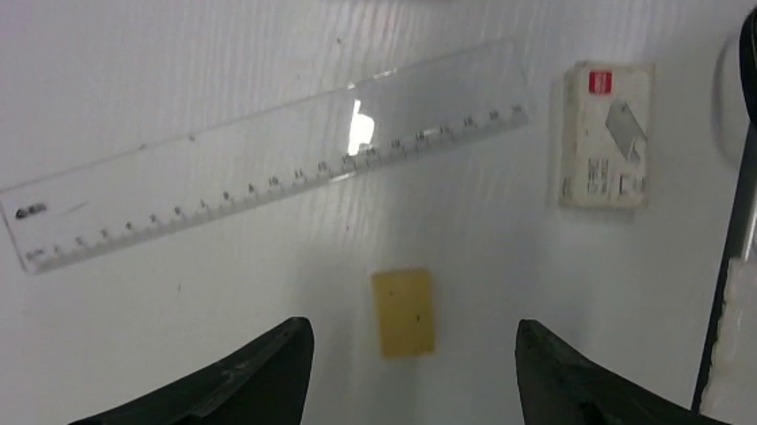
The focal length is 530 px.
Q1. How much is the width of the ruler, in cm?
A1. Side to side, the width of the ruler is about 3.3cm.

Q2. How far away from the viewer does the ruler sit, in cm?
A2. The z-distance from the camera to the ruler is 20.2cm.

Q3. Need the ruler's length. Answer in cm.
A3. Lengthwise, the ruler comes in at around 20.7cm.

